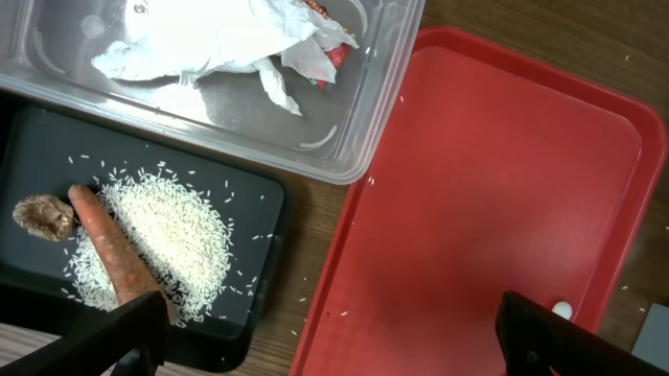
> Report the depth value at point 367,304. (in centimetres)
34.4
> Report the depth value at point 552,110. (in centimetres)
34.1
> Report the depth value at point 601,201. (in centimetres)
35.7
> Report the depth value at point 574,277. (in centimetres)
36.3
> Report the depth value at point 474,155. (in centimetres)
33.9
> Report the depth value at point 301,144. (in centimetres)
31.8
